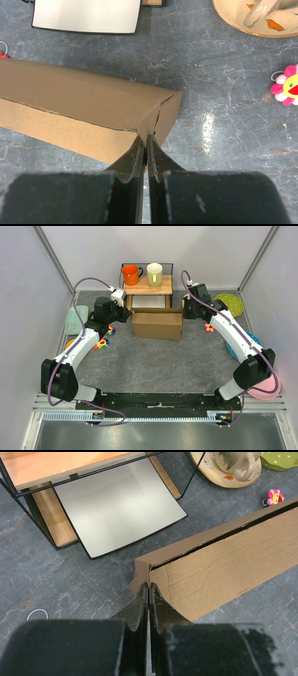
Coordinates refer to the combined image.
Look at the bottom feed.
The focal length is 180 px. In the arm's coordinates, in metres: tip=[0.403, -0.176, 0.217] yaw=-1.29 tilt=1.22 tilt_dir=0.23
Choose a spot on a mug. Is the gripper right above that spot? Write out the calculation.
Mug: pixel (234, 463)
Where the gripper would land: (134, 611)
Gap right in the picture ≈ 0.218 m
Gap up in the picture ≈ 0.329 m
Picture right, in the arm's axes = (cos(yaw), sin(yaw)) = (cos(-1.29), sin(-1.29)) = (0.277, -0.961)
Picture up, in the arm's axes = (-sin(yaw), cos(yaw)) = (0.961, 0.277)
Move = gap right × picture right + gap up × picture up = 0.218 × (0.277, -0.961) + 0.329 × (0.961, 0.277) = (0.377, -0.118) m
Goal = tip + move = (0.403, -0.176) + (0.377, -0.118) = (0.780, -0.294) m
Length of the move = √(0.377² + (-0.118)²) = 0.395 m
Lined up (within 0.02 m)? 0.395 ≥ 0.02, so no
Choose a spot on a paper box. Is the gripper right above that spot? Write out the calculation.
Paper box: pixel (223, 568)
Where the gripper would land: (134, 611)
Gap right in the picture ≈ 0.075 m
Gap up in the picture ≈ 0.024 m
Picture right, in the arm's axes = (cos(yaw), sin(yaw)) = (cos(-1.29), sin(-1.29)) = (0.277, -0.961)
Picture up, in the arm's axes = (-sin(yaw), cos(yaw)) = (0.961, 0.277)
Move = gap right × picture right + gap up × picture up = 0.075 × (0.277, -0.961) + 0.024 × (0.961, 0.277) = (0.044, -0.065) m
Goal = tip + move = (0.403, -0.176) + (0.044, -0.065) = (0.447, -0.241) m
Length of the move = √(0.044² + (-0.065)²) = 0.078 m
Lined up (within 0.02 m)? 0.078 ≥ 0.02, so no
